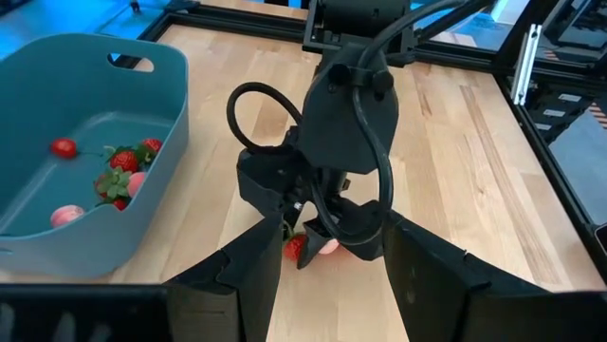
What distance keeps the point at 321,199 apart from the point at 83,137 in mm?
374

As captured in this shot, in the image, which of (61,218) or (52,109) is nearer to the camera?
(61,218)

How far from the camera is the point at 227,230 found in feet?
1.187

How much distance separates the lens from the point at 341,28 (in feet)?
0.790

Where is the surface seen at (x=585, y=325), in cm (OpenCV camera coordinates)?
(3.2, 1.7, 3.5)

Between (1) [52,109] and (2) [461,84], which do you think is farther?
(2) [461,84]

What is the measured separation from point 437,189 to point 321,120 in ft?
1.013

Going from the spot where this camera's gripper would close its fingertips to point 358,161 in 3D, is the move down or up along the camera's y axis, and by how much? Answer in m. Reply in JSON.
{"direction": "up", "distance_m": 0.028}

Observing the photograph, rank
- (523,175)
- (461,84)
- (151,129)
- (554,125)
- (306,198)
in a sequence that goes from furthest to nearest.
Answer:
(554,125) → (461,84) → (523,175) → (151,129) → (306,198)

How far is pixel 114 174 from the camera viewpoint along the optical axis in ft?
1.169

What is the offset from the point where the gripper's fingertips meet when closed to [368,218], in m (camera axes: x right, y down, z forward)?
(0.041, 0.018, 0.143)

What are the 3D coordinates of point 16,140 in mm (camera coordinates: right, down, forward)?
(-330, -39, 346)

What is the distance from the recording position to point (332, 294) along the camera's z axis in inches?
12.86

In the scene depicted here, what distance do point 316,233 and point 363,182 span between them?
0.534 feet

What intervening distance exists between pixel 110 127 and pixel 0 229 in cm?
17.7

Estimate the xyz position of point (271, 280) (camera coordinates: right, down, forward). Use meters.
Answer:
(-0.010, 0.030, 0.087)

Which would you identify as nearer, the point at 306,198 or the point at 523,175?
the point at 306,198

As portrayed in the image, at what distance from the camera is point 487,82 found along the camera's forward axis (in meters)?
0.651

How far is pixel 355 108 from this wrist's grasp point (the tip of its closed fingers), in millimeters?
99

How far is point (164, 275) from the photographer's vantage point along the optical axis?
1.051 ft

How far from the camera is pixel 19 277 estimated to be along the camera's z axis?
0.302 m

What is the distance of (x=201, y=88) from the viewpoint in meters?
0.527

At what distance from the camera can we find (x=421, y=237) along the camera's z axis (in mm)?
82

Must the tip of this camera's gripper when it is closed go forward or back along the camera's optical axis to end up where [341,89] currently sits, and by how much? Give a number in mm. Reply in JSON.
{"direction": "forward", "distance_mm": 76}

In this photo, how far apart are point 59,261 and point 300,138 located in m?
0.233

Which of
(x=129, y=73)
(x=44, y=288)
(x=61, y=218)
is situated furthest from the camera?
(x=129, y=73)

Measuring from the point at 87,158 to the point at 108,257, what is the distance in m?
0.179
